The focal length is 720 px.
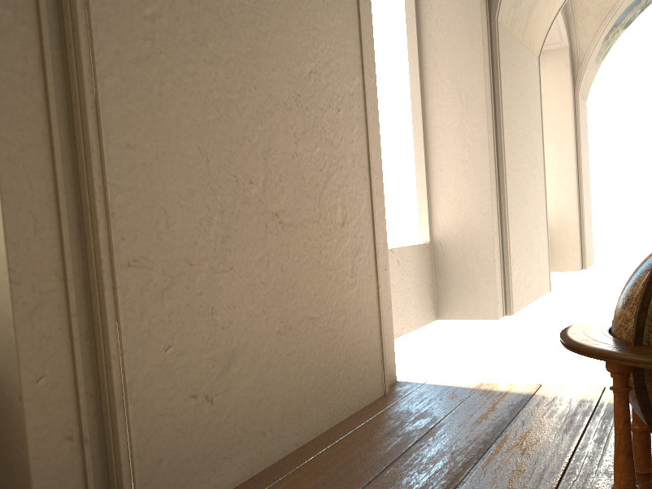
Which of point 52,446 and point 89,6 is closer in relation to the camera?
point 52,446

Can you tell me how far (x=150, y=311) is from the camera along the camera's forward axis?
11.7 feet

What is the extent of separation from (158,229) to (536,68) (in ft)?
34.9

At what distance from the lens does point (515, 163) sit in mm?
10918

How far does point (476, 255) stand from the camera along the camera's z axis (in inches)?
397

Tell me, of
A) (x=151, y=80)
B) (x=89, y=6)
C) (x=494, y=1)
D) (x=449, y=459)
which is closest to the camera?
(x=89, y=6)

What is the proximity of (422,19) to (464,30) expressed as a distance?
651mm

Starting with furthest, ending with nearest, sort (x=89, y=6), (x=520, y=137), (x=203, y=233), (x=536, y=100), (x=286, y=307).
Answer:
(x=536, y=100) → (x=520, y=137) → (x=286, y=307) → (x=203, y=233) → (x=89, y=6)

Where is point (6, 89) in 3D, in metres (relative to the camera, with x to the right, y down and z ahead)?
(-1.31, -0.63, 3.03)

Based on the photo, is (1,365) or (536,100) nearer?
(1,365)

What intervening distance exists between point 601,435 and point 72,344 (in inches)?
129

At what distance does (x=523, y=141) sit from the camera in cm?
1151

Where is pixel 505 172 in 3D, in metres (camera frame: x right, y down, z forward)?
(2.57, -1.02, 10.32)

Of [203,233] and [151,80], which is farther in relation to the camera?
[203,233]

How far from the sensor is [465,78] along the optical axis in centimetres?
1003

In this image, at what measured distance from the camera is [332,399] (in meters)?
5.22

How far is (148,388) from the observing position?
352cm

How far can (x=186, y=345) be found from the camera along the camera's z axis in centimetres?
380

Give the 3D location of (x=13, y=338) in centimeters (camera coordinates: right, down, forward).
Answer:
(-129, 39, 298)

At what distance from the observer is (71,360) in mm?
3225

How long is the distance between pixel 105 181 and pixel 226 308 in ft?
3.65

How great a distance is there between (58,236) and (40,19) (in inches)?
36.7

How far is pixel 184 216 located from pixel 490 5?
7753 mm
